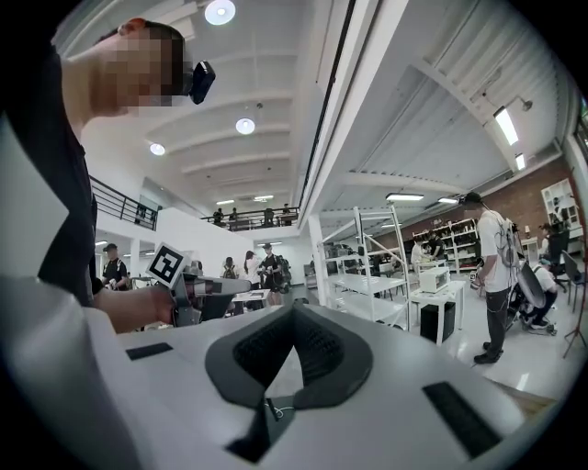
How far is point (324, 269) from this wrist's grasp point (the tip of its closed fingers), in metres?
3.33

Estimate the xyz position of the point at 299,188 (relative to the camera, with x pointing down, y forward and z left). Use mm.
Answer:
(-2448, 6881, -252)

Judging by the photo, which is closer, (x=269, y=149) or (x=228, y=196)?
(x=269, y=149)

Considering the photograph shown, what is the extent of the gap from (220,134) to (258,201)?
472.4cm

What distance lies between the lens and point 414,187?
250.6 cm

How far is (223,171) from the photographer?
6.03m

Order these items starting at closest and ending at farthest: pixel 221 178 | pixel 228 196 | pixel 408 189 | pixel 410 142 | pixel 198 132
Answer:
1. pixel 410 142
2. pixel 408 189
3. pixel 198 132
4. pixel 221 178
5. pixel 228 196

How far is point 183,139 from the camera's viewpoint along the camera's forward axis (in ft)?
12.60

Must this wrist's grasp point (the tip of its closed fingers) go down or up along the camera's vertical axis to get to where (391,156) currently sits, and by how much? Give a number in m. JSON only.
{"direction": "up", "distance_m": 1.363}

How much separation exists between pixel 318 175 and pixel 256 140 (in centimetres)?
411.7

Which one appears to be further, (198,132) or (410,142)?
(198,132)

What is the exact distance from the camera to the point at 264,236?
556.7 cm

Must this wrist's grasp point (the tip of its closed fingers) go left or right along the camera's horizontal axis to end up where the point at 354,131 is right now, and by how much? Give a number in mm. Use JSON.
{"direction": "right", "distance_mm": 603}

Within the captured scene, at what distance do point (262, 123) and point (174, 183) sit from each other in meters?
4.97

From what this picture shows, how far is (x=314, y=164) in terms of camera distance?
2.16 metres

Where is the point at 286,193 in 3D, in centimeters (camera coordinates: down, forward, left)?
(-276.5, 863.4, 56.4)

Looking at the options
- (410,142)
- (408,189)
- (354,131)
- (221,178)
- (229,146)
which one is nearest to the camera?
(354,131)

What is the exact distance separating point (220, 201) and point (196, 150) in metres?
4.16

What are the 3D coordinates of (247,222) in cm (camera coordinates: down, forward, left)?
(-61.6, 595.6, 209.7)

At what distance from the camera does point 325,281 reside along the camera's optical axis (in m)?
3.14

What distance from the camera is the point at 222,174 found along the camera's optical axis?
6266 millimetres

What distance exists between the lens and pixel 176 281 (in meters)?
0.19

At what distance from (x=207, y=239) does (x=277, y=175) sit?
482.0 cm

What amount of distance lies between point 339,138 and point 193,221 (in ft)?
15.90

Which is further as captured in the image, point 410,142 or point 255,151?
point 255,151

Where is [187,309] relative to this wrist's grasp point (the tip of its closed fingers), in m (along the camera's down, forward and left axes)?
(0.079, 0.090, 0.185)

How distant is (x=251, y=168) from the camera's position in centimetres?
620.6
